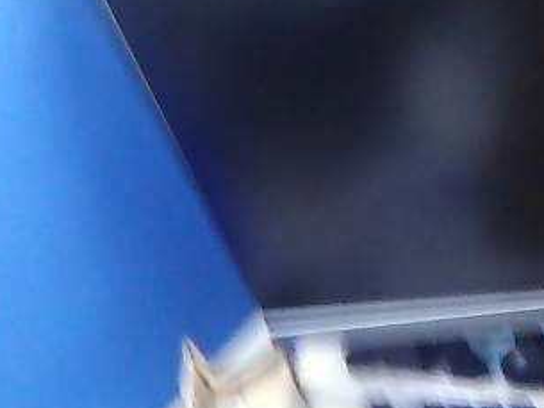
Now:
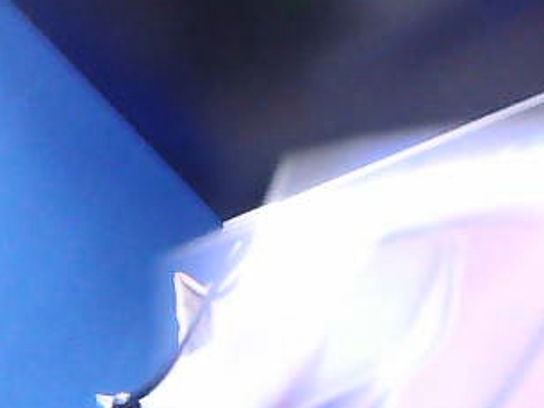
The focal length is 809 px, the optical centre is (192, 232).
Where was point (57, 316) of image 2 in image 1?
[65, 360]
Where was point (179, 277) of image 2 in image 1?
[192, 355]
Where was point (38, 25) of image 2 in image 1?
[148, 99]
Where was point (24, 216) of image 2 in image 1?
[60, 256]
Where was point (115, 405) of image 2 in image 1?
out of view
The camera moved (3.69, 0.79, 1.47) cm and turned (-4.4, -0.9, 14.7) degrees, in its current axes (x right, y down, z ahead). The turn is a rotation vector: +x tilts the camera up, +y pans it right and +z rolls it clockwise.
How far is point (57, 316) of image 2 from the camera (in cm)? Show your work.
Match in image 1: (65, 360)
Lens distortion: small
With the camera's turn undone = (65, 360) rotated by (4.4, 0.9, -14.7) degrees = (107, 323)
Shift in x = 107 − 57 = 50 px
Pixels from centre = 107 − 192 = -85 px
Depth = (focal length × move right − pixels from centre × move ahead) / shift = (809 × 3.69 − (-85) × 1.47) / 50 = (2985.21 − (-124.95)) / 50 = 3110.16 / 50 = 62.2 cm
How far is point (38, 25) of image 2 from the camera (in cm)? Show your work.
Match in image 1: (148, 99)
Lens distortion: small
With the camera's turn undone = (148, 99) rotated by (4.4, 0.9, -14.7) degrees = (119, 49)
Shift in x = 119 − 38 = 81 px
Pixels from centre = 119 − 192 = -73 px
Depth = (focal length × move right − pixels from centre × move ahead) / shift = (809 × 3.69 − (-73) × 1.47) / 81 = (2985.21 − (-107.31)) / 81 = 3092.52 / 81 = 38.2 cm
